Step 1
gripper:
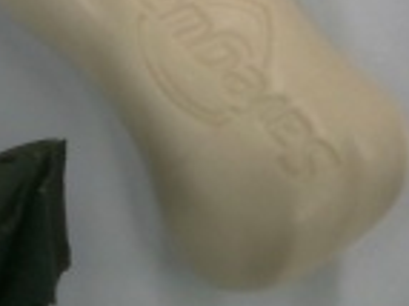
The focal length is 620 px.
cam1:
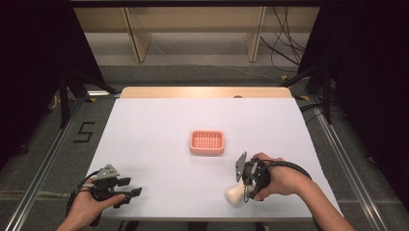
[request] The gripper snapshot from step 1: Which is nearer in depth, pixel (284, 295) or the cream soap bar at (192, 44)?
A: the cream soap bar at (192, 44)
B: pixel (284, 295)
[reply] A
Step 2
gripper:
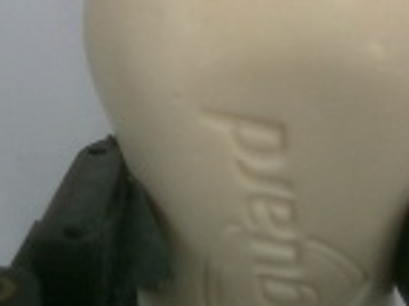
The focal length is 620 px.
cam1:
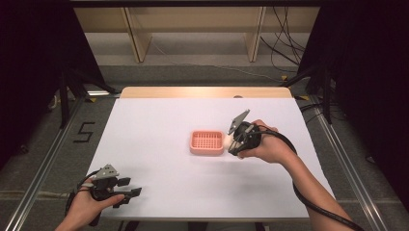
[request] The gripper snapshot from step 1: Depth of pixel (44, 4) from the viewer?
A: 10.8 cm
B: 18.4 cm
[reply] A
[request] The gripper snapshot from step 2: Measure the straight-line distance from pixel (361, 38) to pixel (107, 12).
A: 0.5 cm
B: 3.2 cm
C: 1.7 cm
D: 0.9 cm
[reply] B
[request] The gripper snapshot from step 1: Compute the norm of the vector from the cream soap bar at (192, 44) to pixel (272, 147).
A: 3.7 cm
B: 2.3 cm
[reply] B
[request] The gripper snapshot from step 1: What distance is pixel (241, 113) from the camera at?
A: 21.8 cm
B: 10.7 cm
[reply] B
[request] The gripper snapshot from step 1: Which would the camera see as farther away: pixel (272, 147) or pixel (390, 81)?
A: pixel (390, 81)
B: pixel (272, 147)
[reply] A
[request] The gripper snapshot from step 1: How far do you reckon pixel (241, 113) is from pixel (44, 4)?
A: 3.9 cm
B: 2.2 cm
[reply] A
